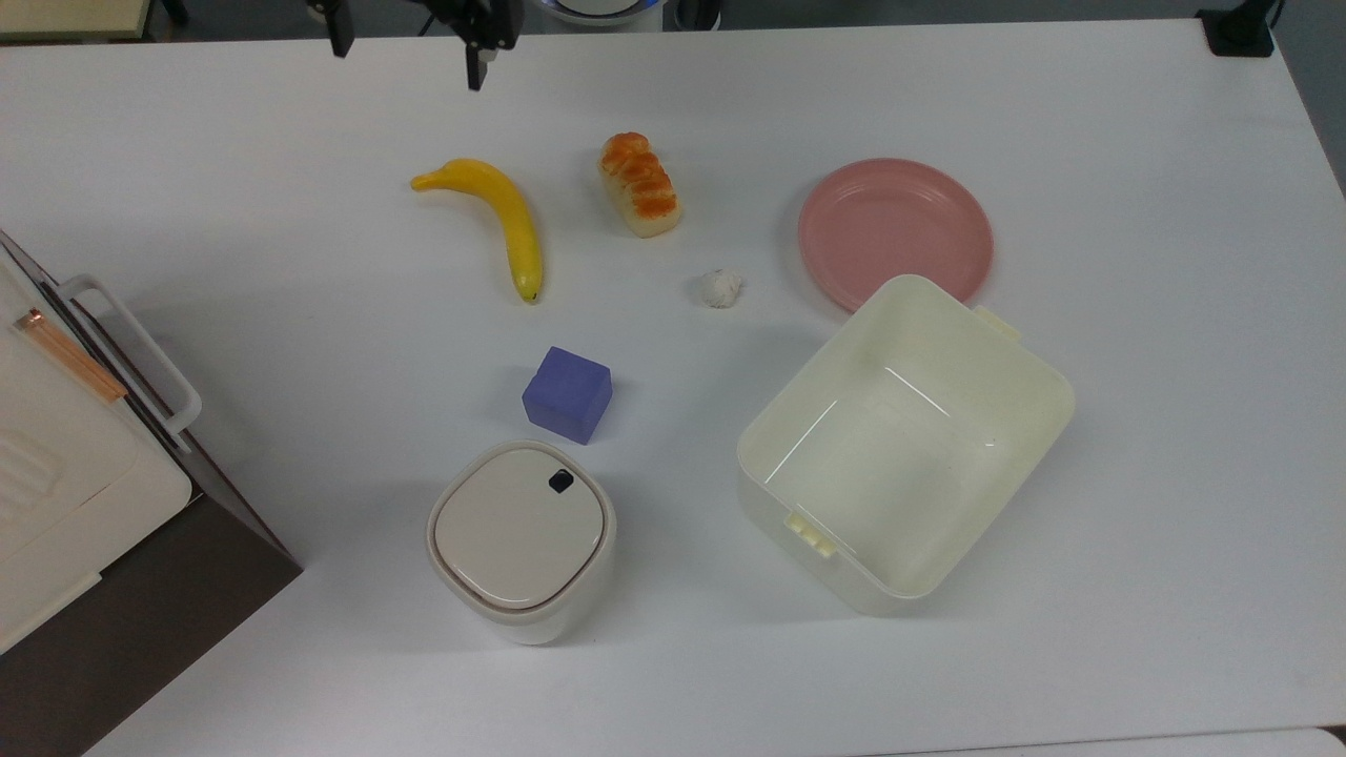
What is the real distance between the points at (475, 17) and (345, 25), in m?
0.092
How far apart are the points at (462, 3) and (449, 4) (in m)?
0.012
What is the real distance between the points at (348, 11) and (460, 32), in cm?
8.9
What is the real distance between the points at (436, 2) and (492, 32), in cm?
3.9
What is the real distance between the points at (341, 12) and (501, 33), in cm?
11.3
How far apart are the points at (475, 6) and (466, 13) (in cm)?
1.5
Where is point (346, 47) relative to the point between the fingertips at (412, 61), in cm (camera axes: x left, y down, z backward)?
4.3, -0.7, 0.7
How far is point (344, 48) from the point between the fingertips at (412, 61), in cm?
4.4
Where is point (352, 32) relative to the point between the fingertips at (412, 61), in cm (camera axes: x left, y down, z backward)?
4.0, -1.9, 0.3
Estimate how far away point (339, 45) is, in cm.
62.5
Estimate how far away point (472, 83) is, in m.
0.631
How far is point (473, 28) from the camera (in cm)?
58.8
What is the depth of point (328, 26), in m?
0.618
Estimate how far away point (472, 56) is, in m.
0.608
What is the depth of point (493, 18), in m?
0.576
